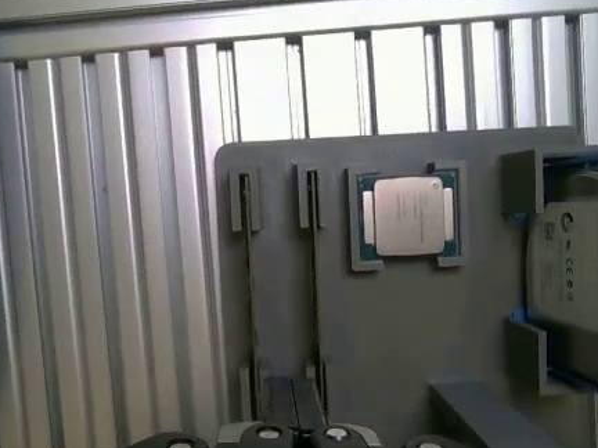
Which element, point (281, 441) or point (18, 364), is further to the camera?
point (18, 364)

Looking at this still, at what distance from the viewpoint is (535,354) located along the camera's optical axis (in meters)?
0.290

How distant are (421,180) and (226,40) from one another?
0.137 metres

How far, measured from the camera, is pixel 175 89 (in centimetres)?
31.3

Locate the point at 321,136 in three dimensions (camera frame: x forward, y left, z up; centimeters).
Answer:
(31.9, -1.3, 5.0)

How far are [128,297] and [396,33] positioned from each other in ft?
0.716

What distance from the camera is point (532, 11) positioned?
32.8 cm

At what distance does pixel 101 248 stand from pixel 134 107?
0.085 m

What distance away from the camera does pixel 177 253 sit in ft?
1.036

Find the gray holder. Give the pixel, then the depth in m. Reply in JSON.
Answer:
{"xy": [410, 360], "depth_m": 0.318}

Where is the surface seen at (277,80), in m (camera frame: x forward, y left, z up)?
(0.317, 0.013, 0.082)

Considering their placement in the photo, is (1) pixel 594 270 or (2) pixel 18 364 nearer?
(1) pixel 594 270

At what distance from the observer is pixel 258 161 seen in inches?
12.22

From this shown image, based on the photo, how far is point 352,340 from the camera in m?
0.316

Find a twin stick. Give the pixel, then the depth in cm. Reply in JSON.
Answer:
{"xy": [249, 277], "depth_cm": 30.8}

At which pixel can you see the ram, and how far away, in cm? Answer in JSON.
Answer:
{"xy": [316, 277], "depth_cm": 30.7}

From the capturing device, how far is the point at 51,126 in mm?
307

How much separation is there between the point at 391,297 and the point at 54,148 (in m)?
0.214

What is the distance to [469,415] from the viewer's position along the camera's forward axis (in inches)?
10.66
